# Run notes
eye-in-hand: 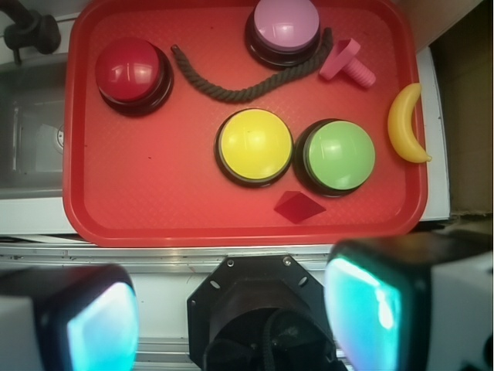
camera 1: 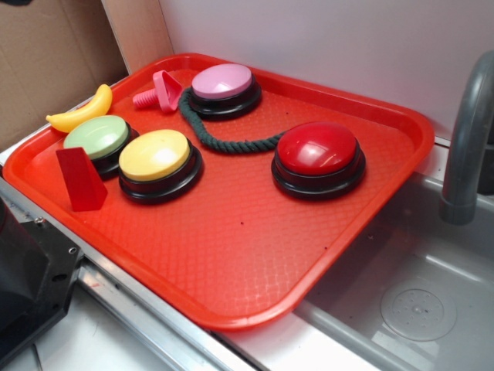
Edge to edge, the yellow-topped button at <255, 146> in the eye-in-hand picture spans 3 inches.
